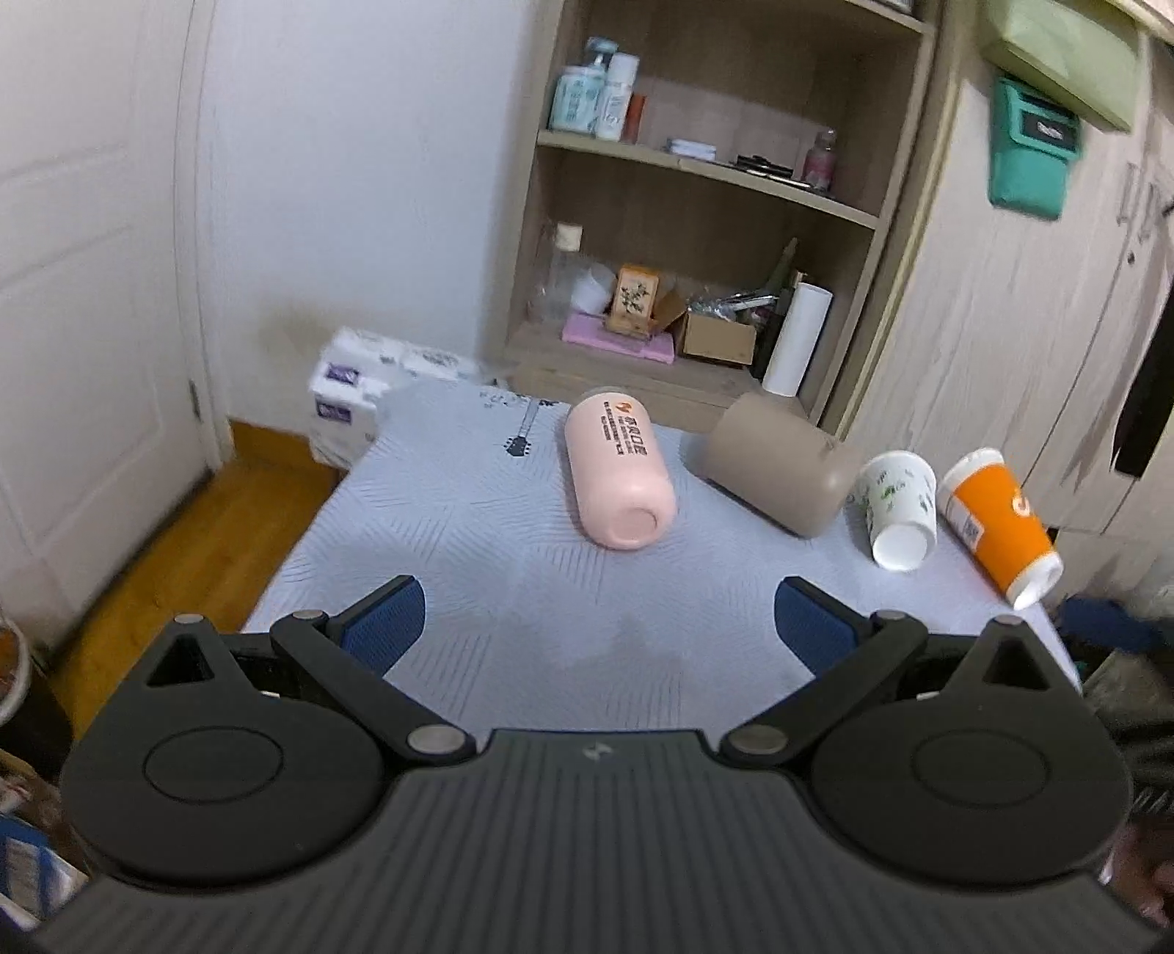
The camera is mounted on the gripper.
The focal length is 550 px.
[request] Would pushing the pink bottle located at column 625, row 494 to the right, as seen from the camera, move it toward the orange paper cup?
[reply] yes
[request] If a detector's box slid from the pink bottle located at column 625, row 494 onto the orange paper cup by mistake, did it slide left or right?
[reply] right
